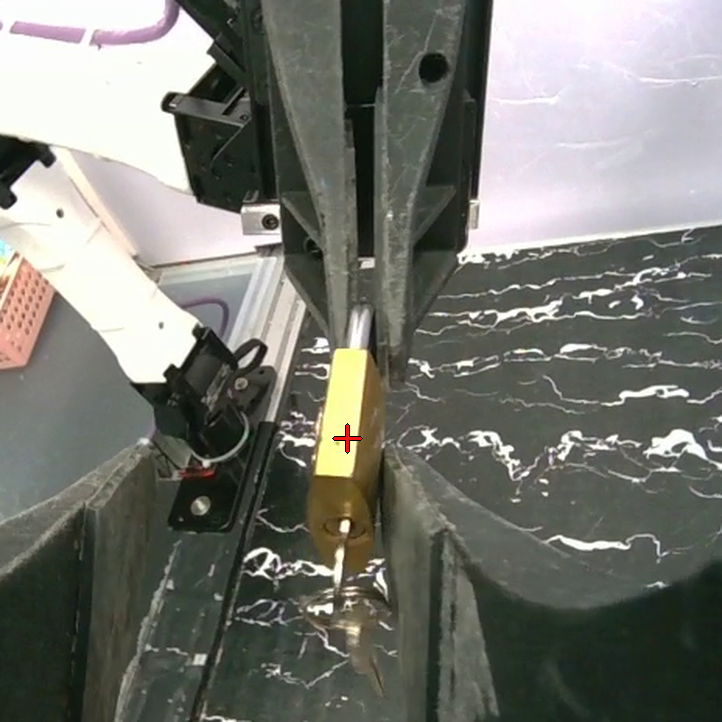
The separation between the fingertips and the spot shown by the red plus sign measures 3 cm.
